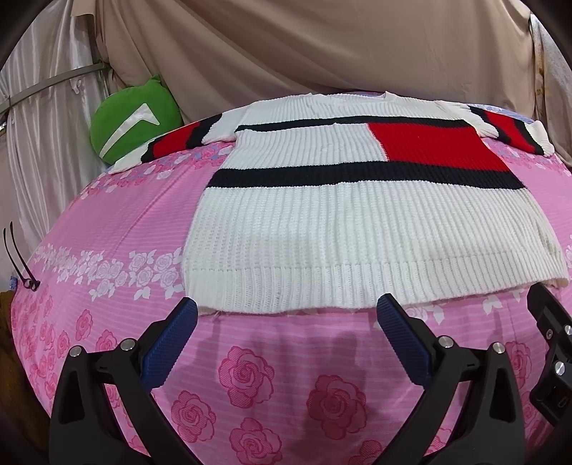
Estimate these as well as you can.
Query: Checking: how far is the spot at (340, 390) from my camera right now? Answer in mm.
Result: The spot at (340, 390) sits about 99 mm away.
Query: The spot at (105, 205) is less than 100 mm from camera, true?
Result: nope
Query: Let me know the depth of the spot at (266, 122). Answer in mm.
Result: Its depth is about 404 mm.
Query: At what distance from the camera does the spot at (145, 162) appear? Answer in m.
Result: About 0.43 m from the camera.
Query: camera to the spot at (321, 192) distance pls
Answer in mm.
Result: 219 mm, roughly.
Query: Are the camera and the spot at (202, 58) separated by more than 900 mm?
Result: nope
